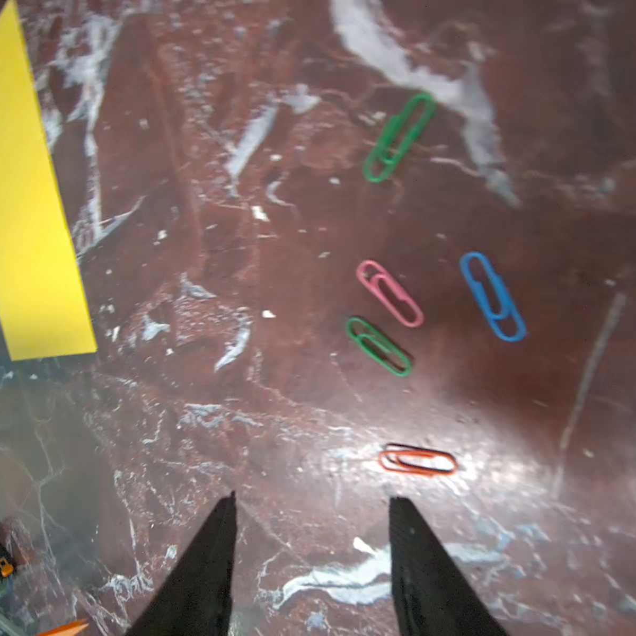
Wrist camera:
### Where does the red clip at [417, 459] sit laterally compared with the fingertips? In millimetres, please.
It comes to 39 mm to the right.

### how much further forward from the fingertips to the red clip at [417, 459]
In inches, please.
1.3 in.

